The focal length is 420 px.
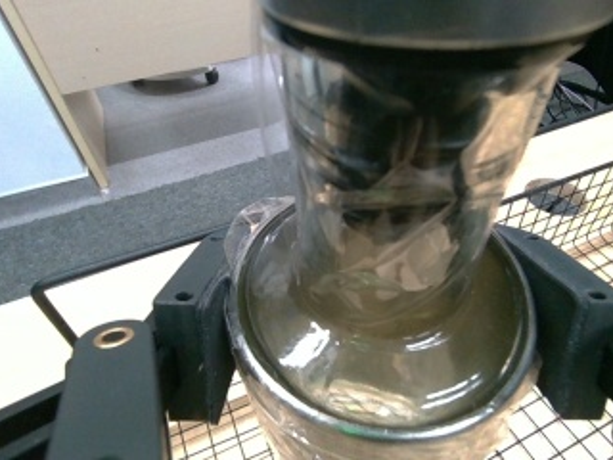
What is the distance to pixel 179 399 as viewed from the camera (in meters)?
0.075

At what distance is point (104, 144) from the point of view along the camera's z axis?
159.8cm

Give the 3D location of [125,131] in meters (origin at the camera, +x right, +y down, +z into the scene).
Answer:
(-0.709, -0.387, 1.663)

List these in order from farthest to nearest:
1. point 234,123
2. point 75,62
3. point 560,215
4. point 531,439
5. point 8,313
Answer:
1. point 234,123
2. point 75,62
3. point 560,215
4. point 8,313
5. point 531,439

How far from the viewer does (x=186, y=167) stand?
4.803 feet

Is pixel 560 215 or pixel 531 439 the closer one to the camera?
pixel 531 439

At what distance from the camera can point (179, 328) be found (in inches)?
2.80

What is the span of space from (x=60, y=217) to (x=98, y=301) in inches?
47.07

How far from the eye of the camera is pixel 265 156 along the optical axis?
147.0 cm

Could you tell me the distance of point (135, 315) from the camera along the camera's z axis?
281 millimetres

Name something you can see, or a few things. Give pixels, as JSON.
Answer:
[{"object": "disc", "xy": [558, 192]}, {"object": "clear glass jar", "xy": [389, 288]}]

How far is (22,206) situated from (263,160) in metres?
0.781

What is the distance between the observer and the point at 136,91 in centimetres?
190.8

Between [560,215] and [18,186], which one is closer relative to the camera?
[560,215]

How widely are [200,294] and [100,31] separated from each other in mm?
1294

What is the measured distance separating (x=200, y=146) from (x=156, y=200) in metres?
0.305

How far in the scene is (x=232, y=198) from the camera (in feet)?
4.366

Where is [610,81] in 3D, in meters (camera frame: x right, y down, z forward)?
(0.937, -0.459, 1.230)
